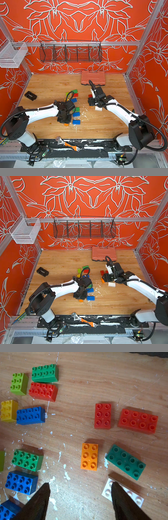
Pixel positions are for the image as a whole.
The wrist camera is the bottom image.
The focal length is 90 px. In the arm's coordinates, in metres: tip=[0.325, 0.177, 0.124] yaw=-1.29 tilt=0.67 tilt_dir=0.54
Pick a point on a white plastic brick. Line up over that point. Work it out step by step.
White plastic brick: at (107, 491)
Spot straight below the gripper: (90, 471)
Gap right in the picture ≈ 0.030 m
Gap up in the picture ≈ -0.030 m
Picture right, in the arm's axes = (cos(yaw), sin(yaw)) = (cos(-1.29), sin(-1.29)) = (0.277, -0.961)
Picture up, in the arm's axes = (-sin(yaw), cos(yaw)) = (0.961, 0.277)
Move = gap right * picture right + gap up * picture up = 0.030 * (0.277, -0.961) + (-0.030) * (0.961, 0.277) = (-0.021, -0.037) m
New position = tip + move = (0.325, 0.177) + (-0.021, -0.037) = (0.304, 0.140) m
Distance to move = sqrt((-0.021)^2 + (-0.037)^2) = 0.043 m
Lined up before the move (within 0.02 m)? 0.043 >= 0.02, so no
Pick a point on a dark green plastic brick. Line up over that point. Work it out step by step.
Dark green plastic brick: at (125, 461)
Spot straight below the gripper: (90, 471)
Gap right in the picture ≈ 0.063 m
Gap up in the picture ≈ 0.018 m
Picture right, in the arm's axes = (cos(yaw), sin(yaw)) = (cos(-1.29), sin(-1.29)) = (0.277, -0.961)
Picture up, in the arm's axes = (-sin(yaw), cos(yaw)) = (0.961, 0.277)
Move = gap right * picture right + gap up * picture up = 0.063 * (0.277, -0.961) + 0.018 * (0.961, 0.277) = (0.035, -0.056) m
New position = tip + move = (0.325, 0.177) + (0.035, -0.056) = (0.360, 0.121) m
Distance to move = sqrt(0.035^2 + (-0.056)^2) = 0.066 m
Lined up before the move (within 0.02 m)? 0.066 >= 0.02, so no
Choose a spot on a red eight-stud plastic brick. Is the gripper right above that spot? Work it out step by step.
Red eight-stud plastic brick: at (137, 421)
Spot straight below the gripper: (90, 471)
Gap right in the picture ≈ 0.090 m
Gap up in the picture ≈ 0.089 m
Picture right, in the arm's axes = (cos(yaw), sin(yaw)) = (cos(-1.29), sin(-1.29)) = (0.277, -0.961)
Picture up, in the arm's axes = (-sin(yaw), cos(yaw)) = (0.961, 0.277)
Move = gap right * picture right + gap up * picture up = 0.090 * (0.277, -0.961) + 0.089 * (0.961, 0.277) = (0.110, -0.062) m
New position = tip + move = (0.325, 0.177) + (0.110, -0.062) = (0.435, 0.115) m
Distance to move = sqrt(0.110^2 + (-0.062)^2) = 0.126 m
Lined up (within 0.02 m)? 0.126 >= 0.02, so no
